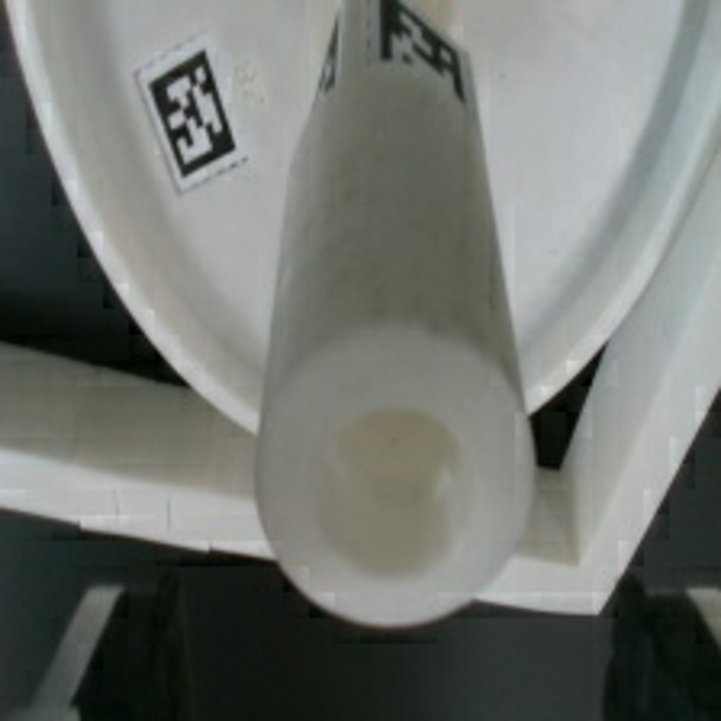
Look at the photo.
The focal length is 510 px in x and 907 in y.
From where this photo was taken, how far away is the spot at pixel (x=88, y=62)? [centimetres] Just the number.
15.2

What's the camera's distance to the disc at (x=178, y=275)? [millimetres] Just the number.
182

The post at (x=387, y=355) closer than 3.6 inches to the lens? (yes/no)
yes

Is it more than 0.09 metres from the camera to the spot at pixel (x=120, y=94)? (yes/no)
yes

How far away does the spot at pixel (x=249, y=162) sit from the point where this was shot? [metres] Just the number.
0.169

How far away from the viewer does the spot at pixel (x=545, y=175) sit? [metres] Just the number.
0.171

